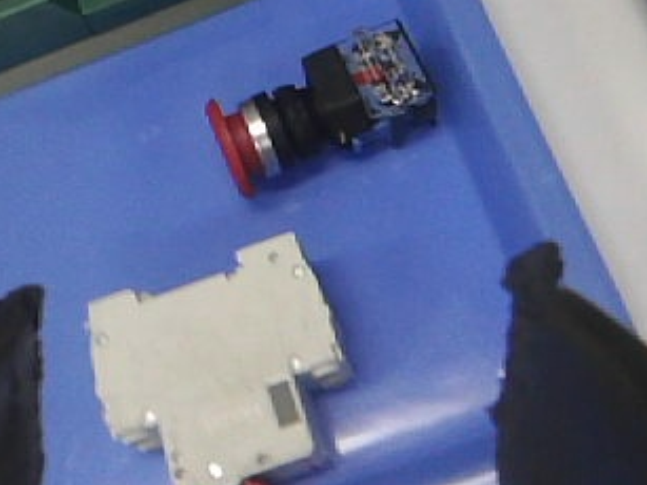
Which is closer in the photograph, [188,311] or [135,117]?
[188,311]

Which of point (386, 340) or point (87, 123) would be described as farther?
point (87, 123)

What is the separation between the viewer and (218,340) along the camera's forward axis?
33.0 centimetres

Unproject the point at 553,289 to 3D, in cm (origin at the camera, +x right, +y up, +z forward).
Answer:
(2.5, -0.5, 11.6)

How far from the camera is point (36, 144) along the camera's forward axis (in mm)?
400

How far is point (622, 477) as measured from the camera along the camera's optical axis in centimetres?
9.4

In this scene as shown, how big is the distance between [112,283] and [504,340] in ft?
0.460

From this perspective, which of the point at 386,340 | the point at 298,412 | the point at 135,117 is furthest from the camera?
the point at 135,117

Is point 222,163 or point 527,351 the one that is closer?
point 527,351

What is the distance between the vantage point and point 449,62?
0.364 meters

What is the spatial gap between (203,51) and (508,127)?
12.8 cm

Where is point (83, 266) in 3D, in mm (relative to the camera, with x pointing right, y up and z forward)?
(-89, -9, 383)

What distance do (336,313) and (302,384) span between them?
36 mm

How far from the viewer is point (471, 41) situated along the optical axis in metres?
0.355

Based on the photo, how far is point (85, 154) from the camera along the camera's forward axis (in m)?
0.396

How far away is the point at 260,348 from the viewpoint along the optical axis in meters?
0.327

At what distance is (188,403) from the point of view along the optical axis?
325 mm

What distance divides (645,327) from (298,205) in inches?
4.86

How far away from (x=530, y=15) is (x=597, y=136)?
54 mm

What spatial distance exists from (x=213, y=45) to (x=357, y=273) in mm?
110

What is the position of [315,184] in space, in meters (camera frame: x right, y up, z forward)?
(-0.003, 0.021, 0.378)

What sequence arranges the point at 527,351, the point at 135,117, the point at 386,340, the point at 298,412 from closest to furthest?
the point at 527,351
the point at 298,412
the point at 386,340
the point at 135,117

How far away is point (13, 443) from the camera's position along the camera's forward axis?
0.107 m
